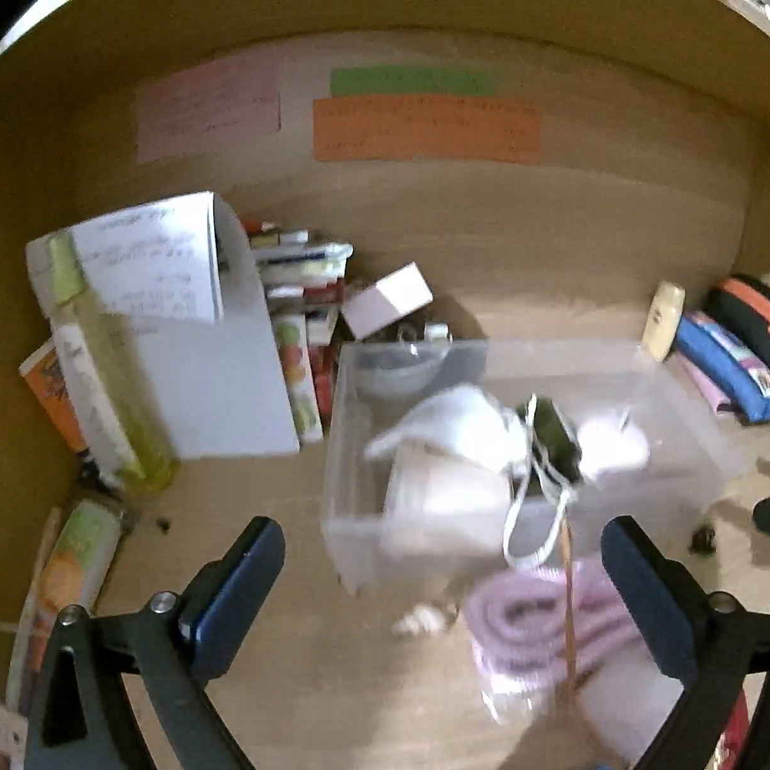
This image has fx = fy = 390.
Prompt: real length of the pale eraser seen at 396,296 in millimetres?
Response: About 72 mm.

Prompt: How much jaw opening does the pale eraser seen at 396,296 require in millimetres?
Response: Probably around 35 mm.

Prompt: The pale eraser seen at 396,296 to the yellow-green bottle seen at 121,416, how far in millimetres?
Response: They're about 241 mm apart.

